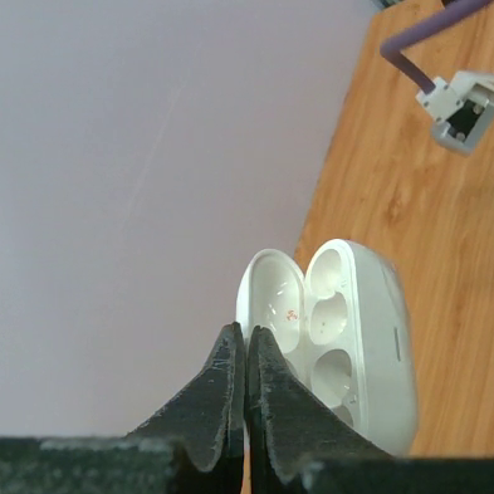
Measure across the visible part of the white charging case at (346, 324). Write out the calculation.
Physical size ~ 5.7 cm
Edge pixels: (261, 252), (415, 384)
Size in pixels = sqrt((415 - 261)**2 + (384 - 252)**2) = 203 px
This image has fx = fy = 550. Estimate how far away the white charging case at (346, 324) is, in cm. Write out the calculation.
Depth = focal length * physical size / size in pixels = 550 * 5.7 / 203 = 15.4 cm
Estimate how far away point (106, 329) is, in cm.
57.5
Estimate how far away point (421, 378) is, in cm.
50.8
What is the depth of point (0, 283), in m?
0.514
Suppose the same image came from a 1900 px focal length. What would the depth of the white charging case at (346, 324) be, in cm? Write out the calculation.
Depth = focal length * physical size / size in pixels = 1900 * 5.7 / 203 = 53.3 cm
